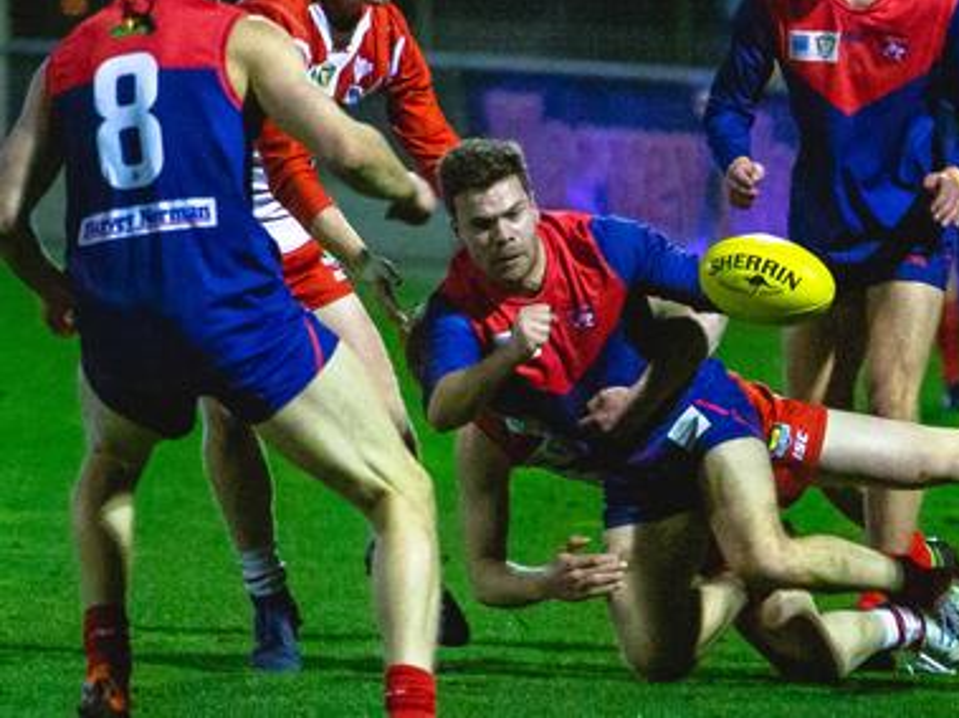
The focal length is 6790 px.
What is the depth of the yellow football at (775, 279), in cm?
1703.1
